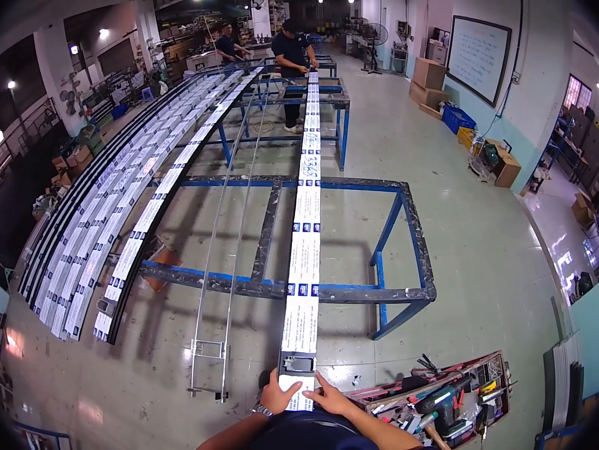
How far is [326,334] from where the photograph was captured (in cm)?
136.9

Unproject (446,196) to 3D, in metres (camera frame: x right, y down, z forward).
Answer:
(1.485, -0.271, 1.972)

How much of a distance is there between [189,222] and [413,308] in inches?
76.27

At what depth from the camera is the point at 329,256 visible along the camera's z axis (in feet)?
5.740

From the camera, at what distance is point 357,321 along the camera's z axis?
1.393 m

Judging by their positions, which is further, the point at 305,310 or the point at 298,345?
the point at 305,310

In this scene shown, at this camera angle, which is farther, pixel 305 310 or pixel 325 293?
pixel 325 293

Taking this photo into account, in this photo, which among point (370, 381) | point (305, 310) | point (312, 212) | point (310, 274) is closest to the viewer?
point (305, 310)

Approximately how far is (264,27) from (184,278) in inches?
230.97

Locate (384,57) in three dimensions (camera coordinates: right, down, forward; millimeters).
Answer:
(2398, -4607, 4799)

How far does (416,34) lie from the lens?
3.548 m

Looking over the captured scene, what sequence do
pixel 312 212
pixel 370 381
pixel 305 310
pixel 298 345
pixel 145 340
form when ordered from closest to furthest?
pixel 298 345 → pixel 305 310 → pixel 312 212 → pixel 370 381 → pixel 145 340

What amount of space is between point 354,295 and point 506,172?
9.374 ft

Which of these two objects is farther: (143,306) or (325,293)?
(143,306)

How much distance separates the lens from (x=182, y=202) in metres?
2.064

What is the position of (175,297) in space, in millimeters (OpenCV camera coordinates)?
(-955, 565, 1529)

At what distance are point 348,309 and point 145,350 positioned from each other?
153.2 centimetres

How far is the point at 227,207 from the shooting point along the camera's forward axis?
2.091 meters

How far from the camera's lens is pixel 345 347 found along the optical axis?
1297mm

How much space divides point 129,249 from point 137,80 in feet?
19.613

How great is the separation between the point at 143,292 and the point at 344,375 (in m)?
1.617

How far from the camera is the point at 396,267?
1574 mm

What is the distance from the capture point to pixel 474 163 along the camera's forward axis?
2267mm
